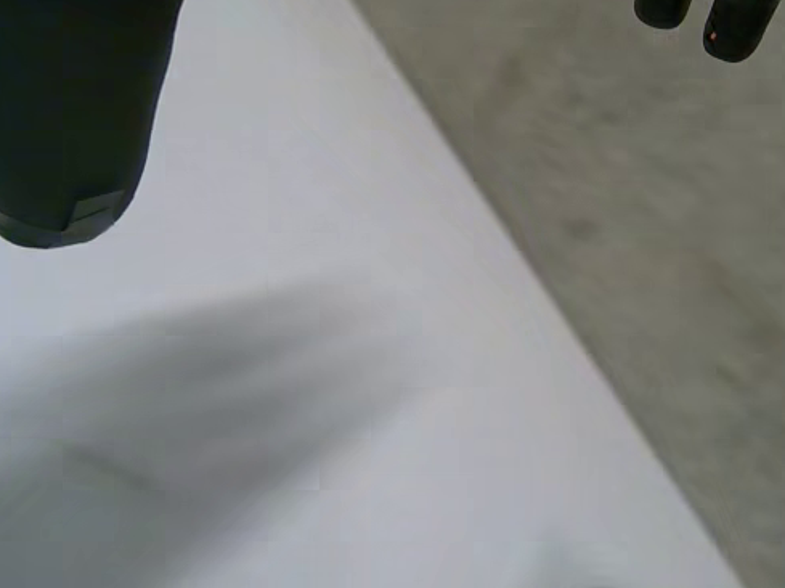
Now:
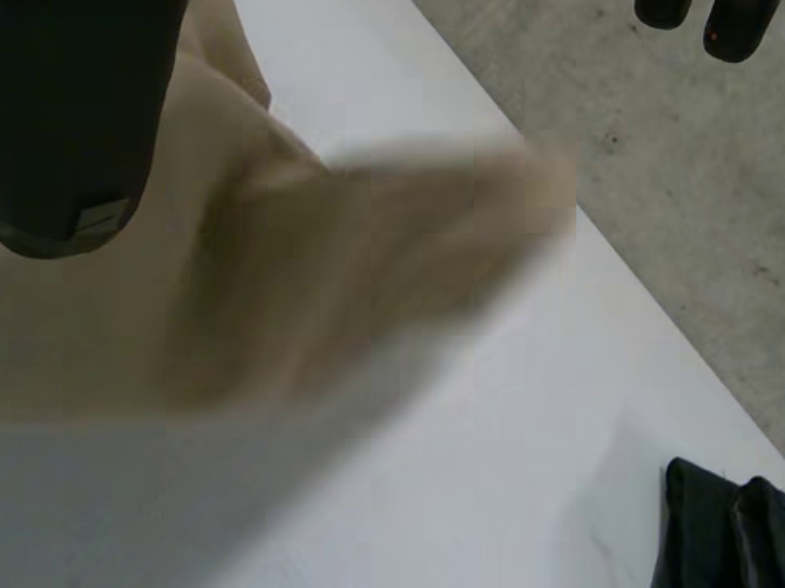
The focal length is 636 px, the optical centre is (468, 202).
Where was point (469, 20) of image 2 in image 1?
[451, 91]
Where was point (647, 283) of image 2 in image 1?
[609, 375]
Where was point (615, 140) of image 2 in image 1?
[588, 227]
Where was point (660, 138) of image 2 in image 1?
[632, 229]
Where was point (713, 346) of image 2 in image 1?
[672, 448]
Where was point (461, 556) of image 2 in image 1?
out of view
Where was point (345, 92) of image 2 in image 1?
[303, 167]
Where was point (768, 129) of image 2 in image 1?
[740, 230]
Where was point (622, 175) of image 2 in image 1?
[591, 262]
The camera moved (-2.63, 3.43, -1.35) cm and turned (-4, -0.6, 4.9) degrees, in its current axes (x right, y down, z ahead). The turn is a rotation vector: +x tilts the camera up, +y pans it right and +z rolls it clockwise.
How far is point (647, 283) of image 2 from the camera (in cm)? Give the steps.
Match in image 1: (609, 375)
Lens distortion: small
Corrected for the turn = (609, 375) rotated by (4, 0.6, -4.9) degrees = (626, 316)
Disparity in y = 316 - 283 = 33 px
Pixels from centre = 316 - 202 = 114 px
Depth = (focal length · move down - pixels from centre · move ahead) / disparity = (636 · 3.43 - 114 · (-1.35)) / 33 = (2181.48 - (-153.9)) / 33 = 2335.38 / 33 = 70.8 cm
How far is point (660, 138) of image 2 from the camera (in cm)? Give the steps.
Match in image 1: (632, 229)
Lens distortion: small
Corrected for the turn = (632, 229) rotated by (4, 0.6, -4.9) degrees = (639, 170)
Disparity in y = 170 - 138 = 32 px
Pixels from centre = 170 - 202 = -32 px
Depth = (focal length · move down - pixels from centre · move ahead) / disparity = (636 · 3.43 - (-32) · (-1.35)) / 32 = (2181.48 - 43.2) / 32 = 2138.28 / 32 = 66.8 cm
